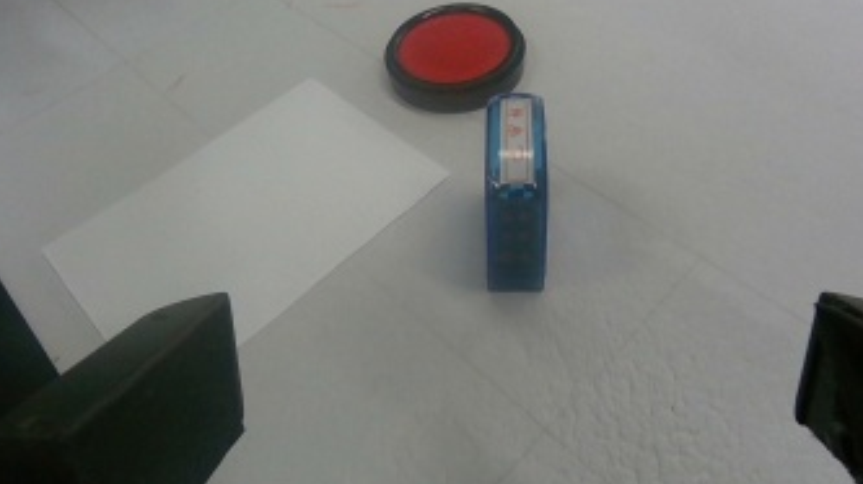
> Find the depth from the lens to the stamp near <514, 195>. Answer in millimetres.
171 mm.
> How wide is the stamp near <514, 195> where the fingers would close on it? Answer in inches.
0.7 in wide.
